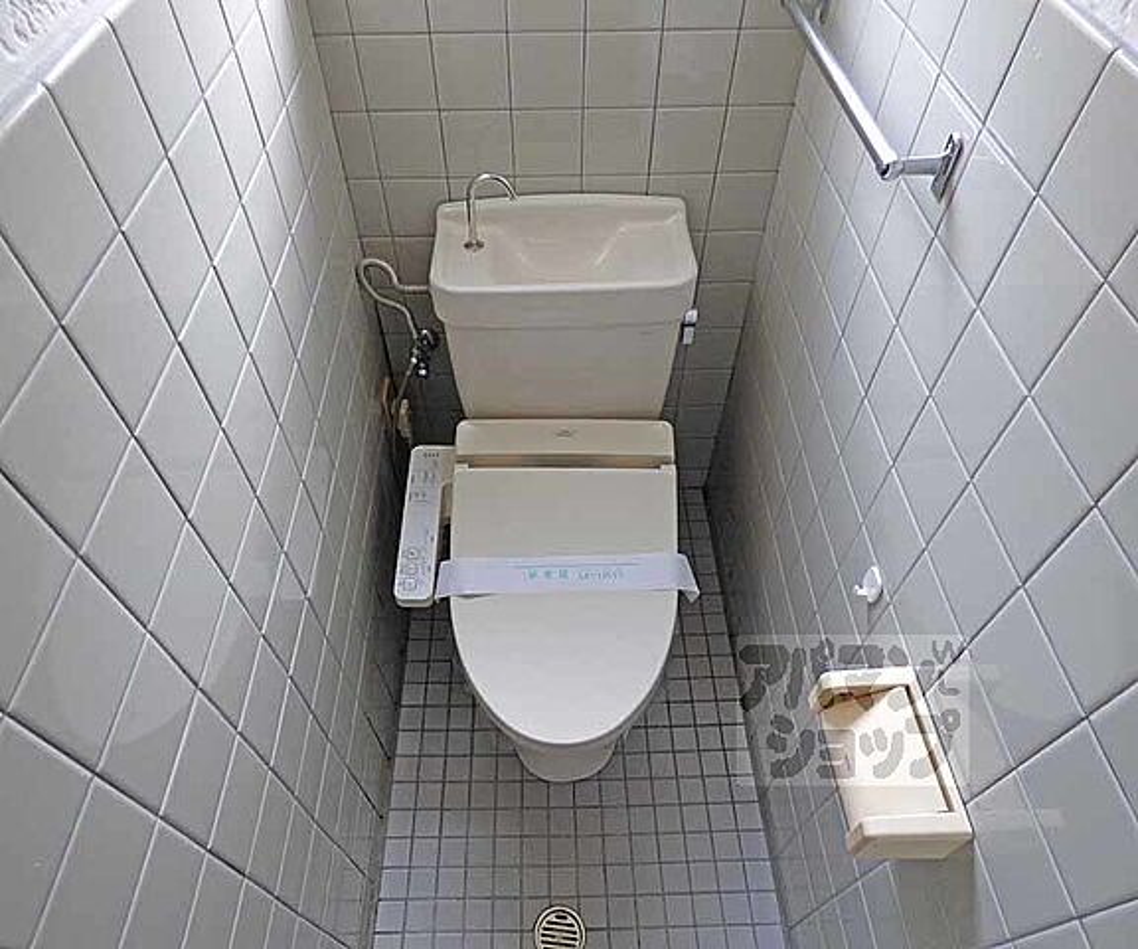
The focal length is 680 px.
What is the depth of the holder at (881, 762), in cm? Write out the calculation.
Endpoints: (867, 668), (915, 859)
True size ≈ 20.2 cm
Size in pixels = √((915 − 867)² + (859 − 668)²) = 197 px
Distance = focal length × true size ÷ size in pixels = 680 × 20.2 ÷ 197 = 69.7 cm
